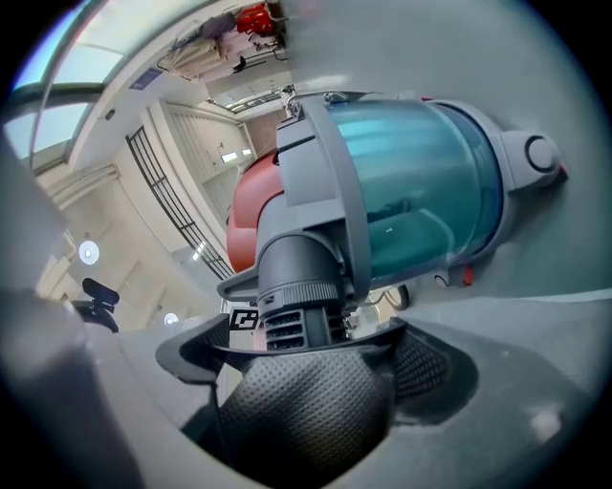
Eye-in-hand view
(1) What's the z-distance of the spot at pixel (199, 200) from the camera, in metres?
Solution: Maybe 2.562 m.
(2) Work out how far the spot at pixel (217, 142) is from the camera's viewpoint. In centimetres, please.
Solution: Roughly 370.5 cm.
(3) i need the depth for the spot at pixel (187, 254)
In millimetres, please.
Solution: Roughly 4472 mm from the viewpoint.
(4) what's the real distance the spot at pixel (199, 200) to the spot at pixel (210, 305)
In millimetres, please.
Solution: Around 4452 mm, point to point.
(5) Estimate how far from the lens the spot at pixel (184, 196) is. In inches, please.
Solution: Roughly 93.4 in.
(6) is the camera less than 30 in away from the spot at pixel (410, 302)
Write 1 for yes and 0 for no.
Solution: 1
